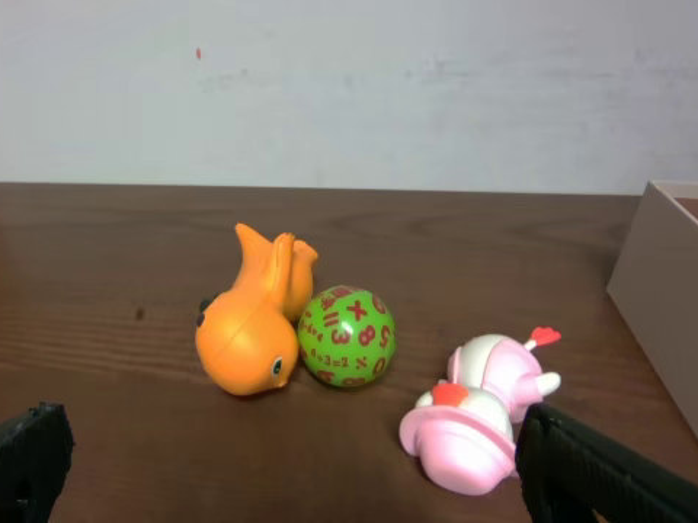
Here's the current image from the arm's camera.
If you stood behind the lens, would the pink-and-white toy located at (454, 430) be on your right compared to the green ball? Yes
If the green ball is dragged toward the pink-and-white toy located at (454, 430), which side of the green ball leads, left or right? Right
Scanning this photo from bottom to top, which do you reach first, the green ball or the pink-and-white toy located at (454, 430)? The pink-and-white toy
